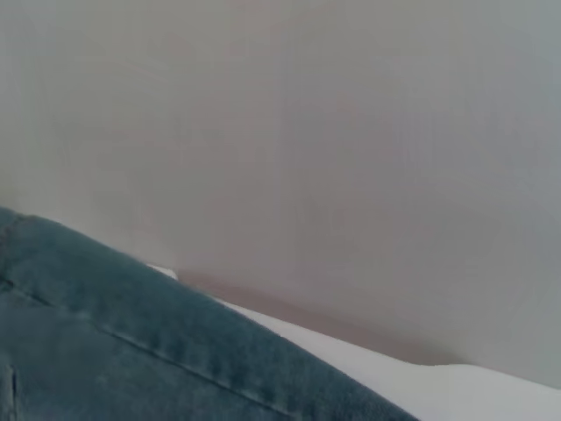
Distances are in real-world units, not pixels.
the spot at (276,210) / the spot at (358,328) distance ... 14.8 centimetres
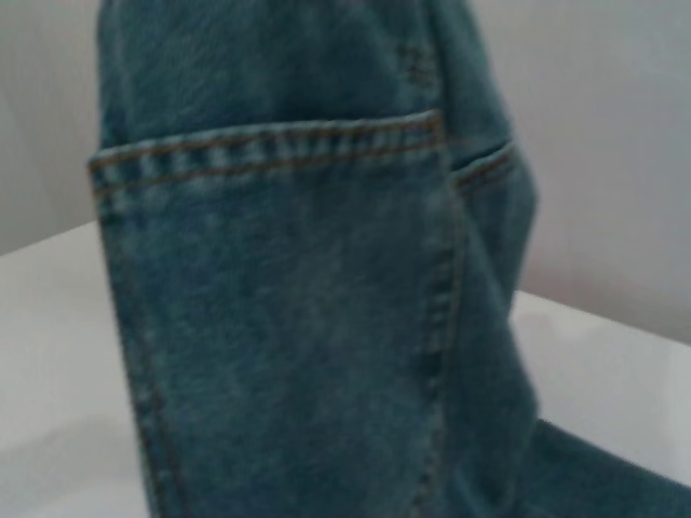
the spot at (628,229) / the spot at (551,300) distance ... 8.6 centimetres
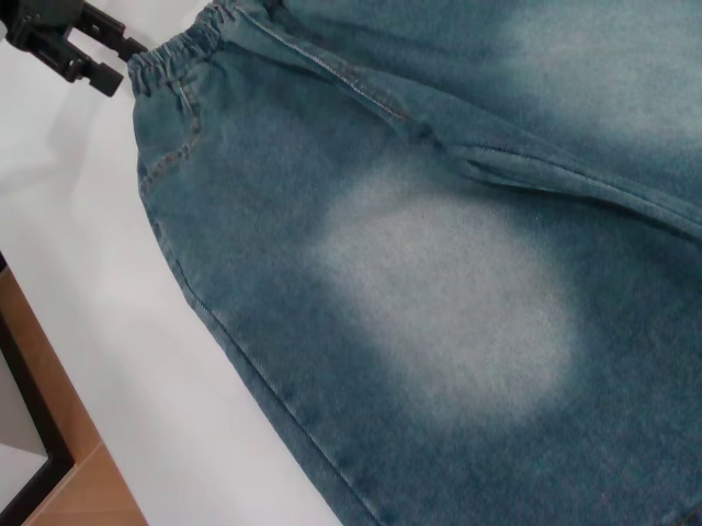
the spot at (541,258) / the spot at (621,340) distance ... 5.4 centimetres
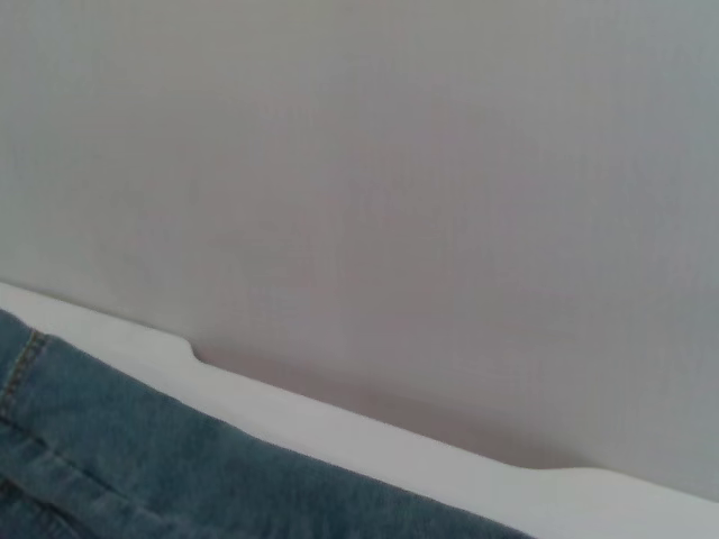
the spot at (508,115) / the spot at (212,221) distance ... 27.1 centimetres
